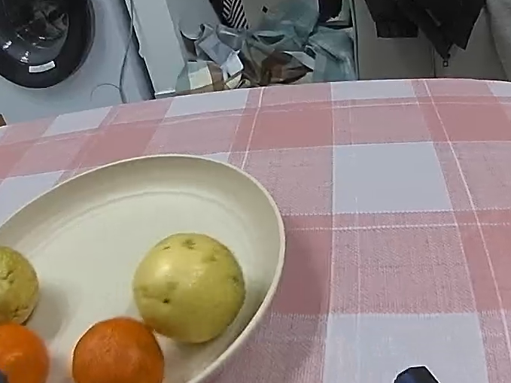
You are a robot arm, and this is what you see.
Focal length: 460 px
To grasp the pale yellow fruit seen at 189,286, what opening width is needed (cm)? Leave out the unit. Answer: 4.4
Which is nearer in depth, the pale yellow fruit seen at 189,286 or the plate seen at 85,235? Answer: pale yellow fruit
